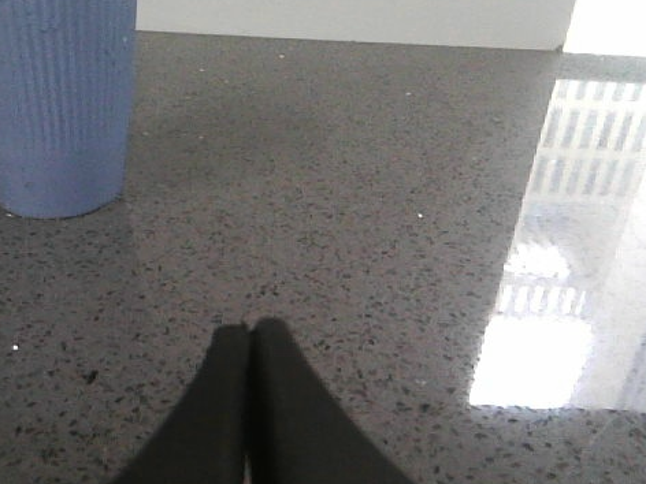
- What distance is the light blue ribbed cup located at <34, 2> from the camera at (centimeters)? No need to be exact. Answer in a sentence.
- That's 23 cm.
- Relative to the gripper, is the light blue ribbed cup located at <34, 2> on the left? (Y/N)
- Y
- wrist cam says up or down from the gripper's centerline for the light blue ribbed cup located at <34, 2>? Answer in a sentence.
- The gripper should go up.
